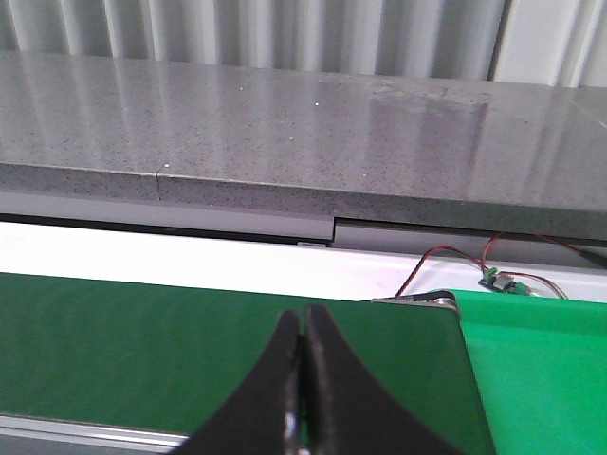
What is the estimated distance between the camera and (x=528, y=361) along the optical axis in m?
0.458

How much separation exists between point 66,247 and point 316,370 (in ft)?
1.923

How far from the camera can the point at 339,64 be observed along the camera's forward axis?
102.3cm

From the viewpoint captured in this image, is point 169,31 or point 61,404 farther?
point 169,31

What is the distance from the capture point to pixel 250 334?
0.387m

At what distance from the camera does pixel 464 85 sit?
1011 mm

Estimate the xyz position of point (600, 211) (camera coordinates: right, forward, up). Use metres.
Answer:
(0.345, 0.542, 0.005)

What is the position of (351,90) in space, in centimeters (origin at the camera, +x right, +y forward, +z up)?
(10.5, 96.0, 25.9)

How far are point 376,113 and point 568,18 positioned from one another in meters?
0.483

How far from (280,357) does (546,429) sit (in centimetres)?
40.0

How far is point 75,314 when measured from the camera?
0.400 meters

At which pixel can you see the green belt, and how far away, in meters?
(142, 351), 0.368 meters

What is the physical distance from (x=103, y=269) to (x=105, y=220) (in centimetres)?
9.6

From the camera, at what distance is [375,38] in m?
0.979

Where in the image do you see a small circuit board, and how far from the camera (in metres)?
[499,278], 0.558 metres

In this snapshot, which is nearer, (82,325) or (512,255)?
(82,325)

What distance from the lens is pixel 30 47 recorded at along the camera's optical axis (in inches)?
42.08

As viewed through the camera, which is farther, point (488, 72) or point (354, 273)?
point (488, 72)

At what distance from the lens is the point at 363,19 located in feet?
3.180
